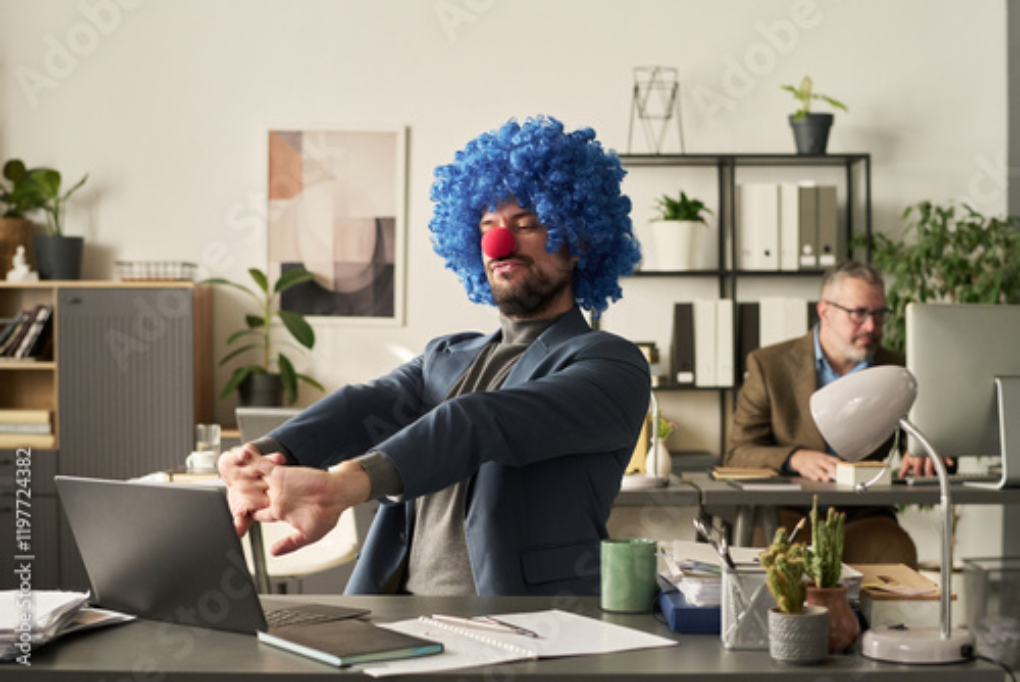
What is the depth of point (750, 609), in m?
1.653
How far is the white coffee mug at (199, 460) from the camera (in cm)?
427.0
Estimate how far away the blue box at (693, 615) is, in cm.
173.7
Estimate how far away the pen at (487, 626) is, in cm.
172.8
